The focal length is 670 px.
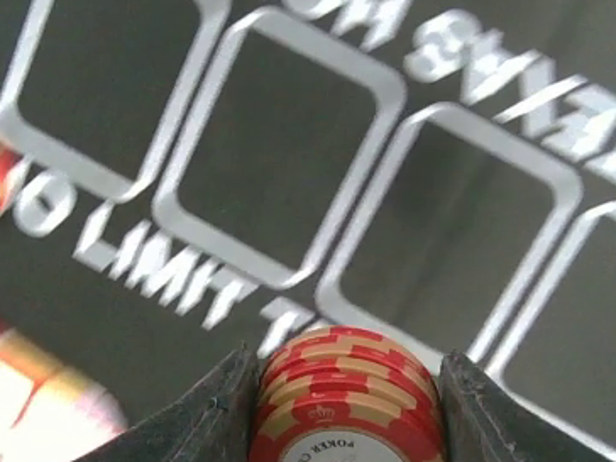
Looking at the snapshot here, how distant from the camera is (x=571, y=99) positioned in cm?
24.9

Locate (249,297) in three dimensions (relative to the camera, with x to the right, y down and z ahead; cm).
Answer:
(-2.5, 2.9, 28.8)

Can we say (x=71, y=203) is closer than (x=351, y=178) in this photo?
No

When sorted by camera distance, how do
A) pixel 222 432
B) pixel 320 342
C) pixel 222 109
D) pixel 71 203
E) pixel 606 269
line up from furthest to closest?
1. pixel 71 203
2. pixel 222 109
3. pixel 606 269
4. pixel 320 342
5. pixel 222 432

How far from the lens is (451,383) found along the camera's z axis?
127mm

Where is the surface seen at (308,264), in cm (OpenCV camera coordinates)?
(0.1, 1.5, 28.0)

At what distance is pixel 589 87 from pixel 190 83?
6.18 inches

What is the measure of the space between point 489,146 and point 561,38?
0.154 feet

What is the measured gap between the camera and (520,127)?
10.01 inches

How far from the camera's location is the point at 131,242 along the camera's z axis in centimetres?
29.6

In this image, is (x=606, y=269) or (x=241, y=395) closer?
(x=241, y=395)

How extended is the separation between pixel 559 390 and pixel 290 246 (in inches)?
5.04

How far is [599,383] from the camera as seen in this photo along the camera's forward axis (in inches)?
10.35

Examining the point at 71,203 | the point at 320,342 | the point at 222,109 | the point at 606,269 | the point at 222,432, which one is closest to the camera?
the point at 222,432

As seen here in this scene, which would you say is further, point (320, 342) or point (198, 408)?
point (320, 342)

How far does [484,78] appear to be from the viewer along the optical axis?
0.834 feet

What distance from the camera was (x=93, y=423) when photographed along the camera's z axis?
29.6cm

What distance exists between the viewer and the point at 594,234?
254 mm

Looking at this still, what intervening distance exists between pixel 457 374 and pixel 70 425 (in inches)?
8.83

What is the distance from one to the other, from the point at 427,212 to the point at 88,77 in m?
0.15

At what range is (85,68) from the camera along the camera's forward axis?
0.29m

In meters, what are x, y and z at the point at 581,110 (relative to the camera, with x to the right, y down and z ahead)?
(0.104, -0.046, 0.248)

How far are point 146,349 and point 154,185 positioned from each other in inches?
2.93
